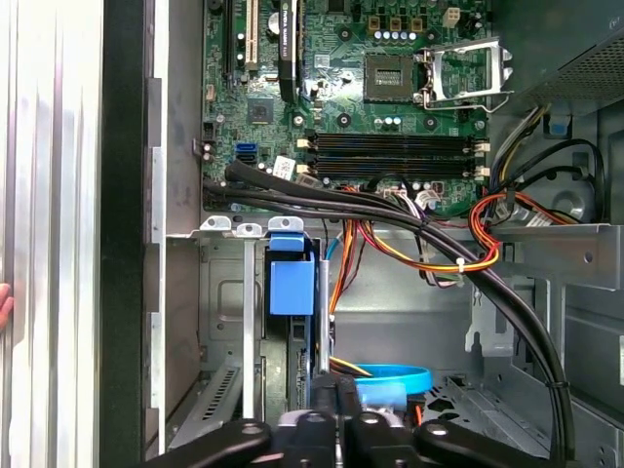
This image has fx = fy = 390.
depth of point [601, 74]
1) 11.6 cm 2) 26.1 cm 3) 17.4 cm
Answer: 2) 26.1 cm
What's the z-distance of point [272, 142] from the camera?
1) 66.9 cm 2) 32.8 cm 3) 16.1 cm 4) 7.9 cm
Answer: 2) 32.8 cm
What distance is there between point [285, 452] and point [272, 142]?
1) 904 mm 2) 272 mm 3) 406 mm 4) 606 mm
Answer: 2) 272 mm
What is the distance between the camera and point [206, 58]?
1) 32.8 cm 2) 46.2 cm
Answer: 1) 32.8 cm
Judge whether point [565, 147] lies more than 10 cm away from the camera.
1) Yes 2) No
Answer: 1) Yes
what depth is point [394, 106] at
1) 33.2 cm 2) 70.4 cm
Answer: 1) 33.2 cm
